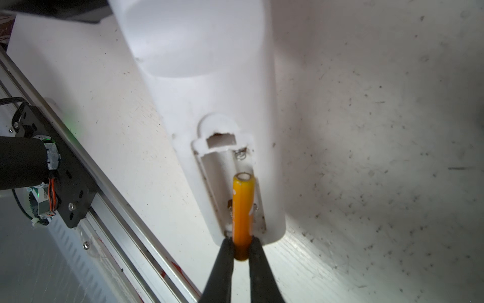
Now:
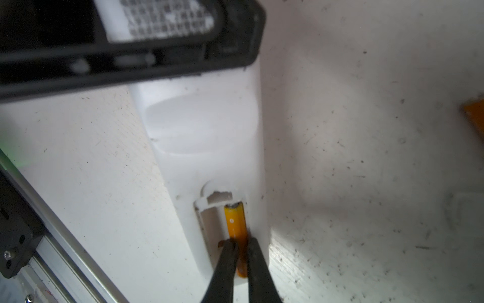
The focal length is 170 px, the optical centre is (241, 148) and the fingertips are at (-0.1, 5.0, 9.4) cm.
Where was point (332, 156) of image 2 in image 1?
[348, 86]
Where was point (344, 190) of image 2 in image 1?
[363, 118]
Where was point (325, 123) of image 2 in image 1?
[339, 55]
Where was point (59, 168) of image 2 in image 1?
[107, 135]
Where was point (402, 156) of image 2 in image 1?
[425, 75]
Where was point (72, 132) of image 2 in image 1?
[116, 103]
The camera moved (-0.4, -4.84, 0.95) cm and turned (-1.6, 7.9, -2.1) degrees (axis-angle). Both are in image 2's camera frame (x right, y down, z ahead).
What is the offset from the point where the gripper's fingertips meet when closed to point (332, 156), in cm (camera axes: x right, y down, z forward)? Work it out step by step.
Match in image 1: (348, 86)
Lens distortion: small
Without the rotation = (348, 86) rotated by (1.6, -7.9, 2.1) degrees = (321, 89)
Disparity in y = 89 − 156 = -67 px
Pixels from centre = 89 − 148 = -59 px
Depth = (focal length × move down − pixels from centre × move ahead) / disparity = (170 × (-4.84) − (-59) × 0.95) / (-67) = (-822.8 − (-56.05)) / (-67) = -766.75 / (-67) = 11.4 cm
Right of the camera = (x − centre x) × depth / focal length = (332 − 241) × 11.4 / 170 = 6.1 cm
Down from the camera = (y − centre y) × depth / focal length = (156 − 148) × 11.4 / 170 = 0.5 cm
Offset = (right, down, depth) − fingertips = (6.1, 0.5, 11.4) − (-0.1, 5.0, 9.4) = (6.2, -4.5, 2.0) cm
Is that point where the fingertips would close? no
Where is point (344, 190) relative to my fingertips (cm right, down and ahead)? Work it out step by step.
Match in image 1: (363, 118)
Lens distortion: small
Without the rotation = (363, 118) rotated by (1.6, -7.9, 2.1) degrees = (332, 120)
Disparity in y = 120 − 190 = -70 px
Pixels from centre = 120 − 148 = -28 px
Depth = (focal length × move down − pixels from centre × move ahead) / disparity = (170 × (-4.84) − (-28) × 0.95) / (-70) = (-822.8 − (-26.6)) / (-70) = -796.2 / (-70) = 11.4 cm
Right of the camera ≈ 7.0 cm
Down from the camera ≈ 2.6 cm
Offset = (right, down, depth) − fingertips = (7.0, 2.6, 11.4) − (-0.1, 5.0, 9.4) = (7.1, -2.4, 2.0) cm
Is that point where the fingertips would close? no
